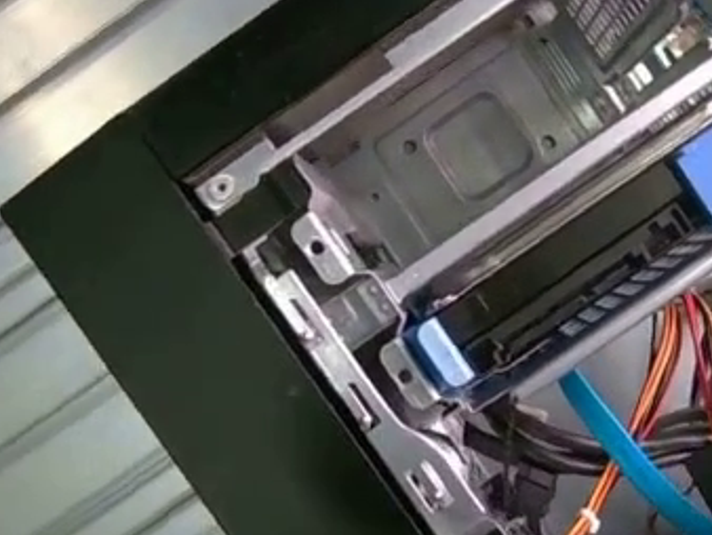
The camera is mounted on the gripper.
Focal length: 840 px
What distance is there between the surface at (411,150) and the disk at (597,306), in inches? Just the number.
6.6
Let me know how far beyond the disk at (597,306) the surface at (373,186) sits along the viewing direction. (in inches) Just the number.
6.1
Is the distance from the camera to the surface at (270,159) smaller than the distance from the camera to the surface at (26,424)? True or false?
True
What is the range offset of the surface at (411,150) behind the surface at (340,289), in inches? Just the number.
6.1
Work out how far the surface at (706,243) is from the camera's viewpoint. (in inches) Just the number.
7.8
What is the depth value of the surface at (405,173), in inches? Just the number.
13.8
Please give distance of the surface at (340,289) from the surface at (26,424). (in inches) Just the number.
9.2
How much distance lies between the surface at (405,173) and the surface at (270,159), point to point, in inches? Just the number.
6.6
